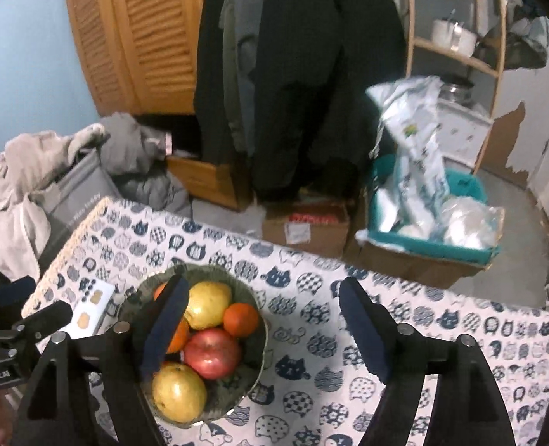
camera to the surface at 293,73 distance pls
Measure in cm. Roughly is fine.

Roughly 39 cm.

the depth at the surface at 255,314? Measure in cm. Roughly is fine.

Its depth is about 28 cm.

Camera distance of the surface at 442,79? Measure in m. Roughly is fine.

The depth is 0.53 m.

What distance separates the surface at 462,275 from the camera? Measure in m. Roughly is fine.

0.46 m, roughly.

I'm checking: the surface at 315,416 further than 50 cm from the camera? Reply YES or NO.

NO

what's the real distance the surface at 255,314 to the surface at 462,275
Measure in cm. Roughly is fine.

Around 53 cm, point to point.

